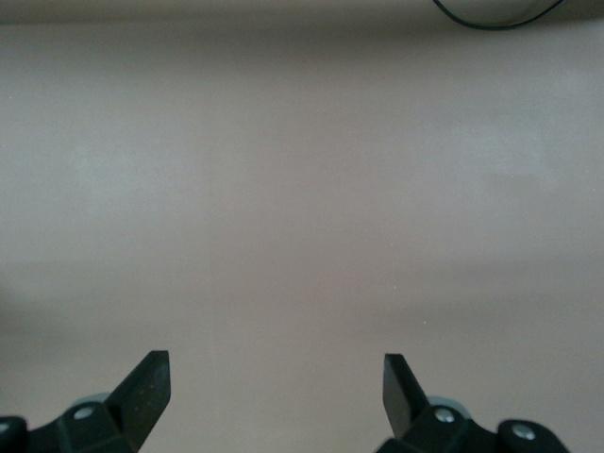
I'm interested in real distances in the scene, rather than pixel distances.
the spot at (421,268) / the spot at (565,154) distance	30 cm
the spot at (176,140) z distance from camera	58 cm
the spot at (176,140) to the spot at (550,406) straight line	77 cm
distance from camera to the spot at (550,406)	62 cm
viewer distance to the spot at (233,108)	57 cm
the spot at (565,154) depth from viewpoint	59 cm
measured depth of the spot at (195,218)	58 cm
